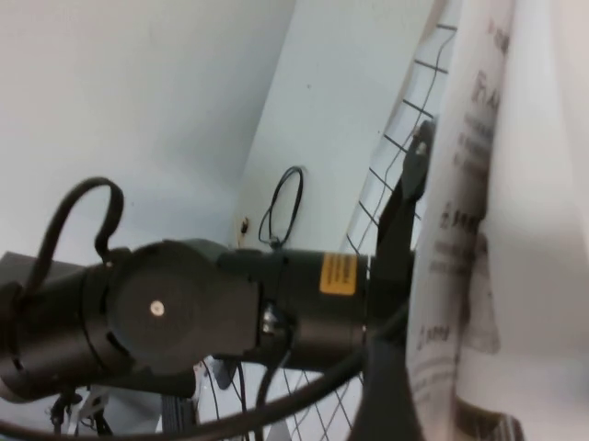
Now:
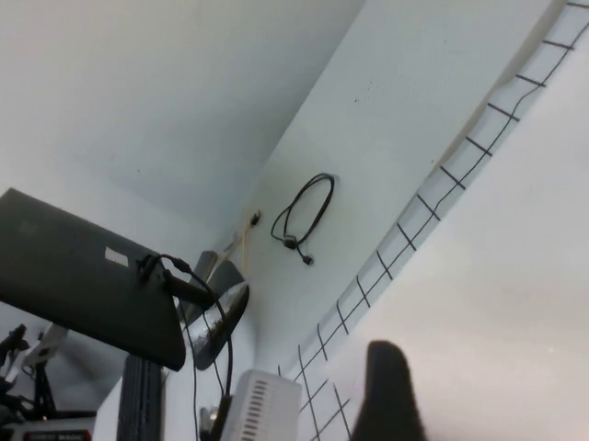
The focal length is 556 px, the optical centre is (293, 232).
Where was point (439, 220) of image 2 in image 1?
[391, 189]
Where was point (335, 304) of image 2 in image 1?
hidden
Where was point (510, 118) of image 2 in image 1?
[436, 71]
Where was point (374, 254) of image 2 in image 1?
[345, 238]
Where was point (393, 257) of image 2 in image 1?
[360, 236]
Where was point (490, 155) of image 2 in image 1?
[426, 113]
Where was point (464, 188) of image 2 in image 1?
[406, 152]
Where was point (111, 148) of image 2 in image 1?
[98, 192]
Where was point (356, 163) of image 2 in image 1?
[317, 151]
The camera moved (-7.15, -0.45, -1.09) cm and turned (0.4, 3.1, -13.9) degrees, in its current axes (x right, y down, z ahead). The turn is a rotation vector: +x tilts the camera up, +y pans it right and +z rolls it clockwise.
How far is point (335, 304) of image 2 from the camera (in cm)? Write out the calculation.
In image 1: hidden, so can't triangulate
Estimated depth ≈ 65.8 cm
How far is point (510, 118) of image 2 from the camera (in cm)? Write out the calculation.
In image 1: (436, 71)
Lens distortion: small
With the camera's turn undone = (436, 71) rotated by (-0.4, -3.1, 13.9) degrees = (438, 112)
Parallax in x = 438 - 510 = -72 px
Pixels from centre = 438 - 293 = 145 px
Depth = (focal length × move right - pixels from centre × move ahead) / parallax = (556 × (-7.15) - 145 × (-1.09)) / (-72) = (-3975.4 - (-158.05)) / (-72) = -3817.35 / (-72) = 53.0 cm
